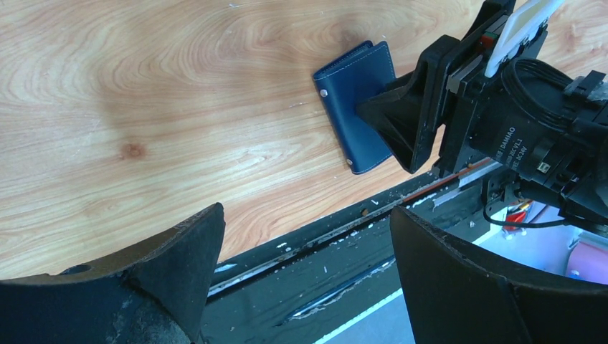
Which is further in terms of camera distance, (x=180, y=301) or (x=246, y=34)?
(x=246, y=34)

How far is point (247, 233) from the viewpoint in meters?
0.279

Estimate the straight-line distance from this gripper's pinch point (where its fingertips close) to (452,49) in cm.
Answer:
11.1

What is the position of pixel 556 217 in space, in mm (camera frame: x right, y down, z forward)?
(488, 84, 607)

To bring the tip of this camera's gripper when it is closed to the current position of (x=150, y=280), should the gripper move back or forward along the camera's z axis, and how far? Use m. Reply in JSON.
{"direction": "back", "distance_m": 0.071}

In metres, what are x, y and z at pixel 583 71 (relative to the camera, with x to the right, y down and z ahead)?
(0.450, -0.171, 0.503)

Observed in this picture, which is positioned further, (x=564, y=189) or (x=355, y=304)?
(x=355, y=304)

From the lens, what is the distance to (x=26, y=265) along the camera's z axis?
0.669 feet

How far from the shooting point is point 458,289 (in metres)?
0.082

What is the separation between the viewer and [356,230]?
13.78 inches

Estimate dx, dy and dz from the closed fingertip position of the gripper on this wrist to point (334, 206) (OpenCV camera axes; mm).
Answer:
(27, 15, 172)

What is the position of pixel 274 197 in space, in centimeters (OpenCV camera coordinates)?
(-3.2, 2.0, 28.2)

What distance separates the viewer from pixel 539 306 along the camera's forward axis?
54 millimetres

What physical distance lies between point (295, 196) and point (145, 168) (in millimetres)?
128

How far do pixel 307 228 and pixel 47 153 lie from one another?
0.213 meters

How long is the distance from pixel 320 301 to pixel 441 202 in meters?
0.204

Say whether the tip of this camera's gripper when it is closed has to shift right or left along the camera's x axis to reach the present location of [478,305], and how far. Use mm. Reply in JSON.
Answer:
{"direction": "right", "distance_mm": 41}

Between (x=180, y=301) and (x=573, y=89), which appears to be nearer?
(x=180, y=301)

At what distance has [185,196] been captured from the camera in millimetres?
243

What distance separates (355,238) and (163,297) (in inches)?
11.17

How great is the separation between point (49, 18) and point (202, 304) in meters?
0.186

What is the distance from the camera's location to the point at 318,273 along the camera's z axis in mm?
337

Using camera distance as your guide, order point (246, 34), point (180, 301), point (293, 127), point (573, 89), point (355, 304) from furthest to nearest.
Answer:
point (355, 304) → point (293, 127) → point (246, 34) → point (573, 89) → point (180, 301)

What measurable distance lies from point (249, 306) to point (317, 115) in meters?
0.196

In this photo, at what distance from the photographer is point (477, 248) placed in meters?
0.096

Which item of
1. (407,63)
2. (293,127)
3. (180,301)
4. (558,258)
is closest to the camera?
(180,301)

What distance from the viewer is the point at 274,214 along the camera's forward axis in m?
0.288
